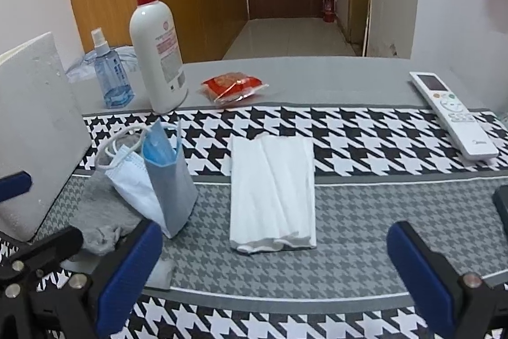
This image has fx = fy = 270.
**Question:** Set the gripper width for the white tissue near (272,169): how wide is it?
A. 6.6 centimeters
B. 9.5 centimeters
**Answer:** A. 6.6 centimeters

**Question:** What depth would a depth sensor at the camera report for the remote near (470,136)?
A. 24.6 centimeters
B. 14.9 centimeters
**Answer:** A. 24.6 centimeters

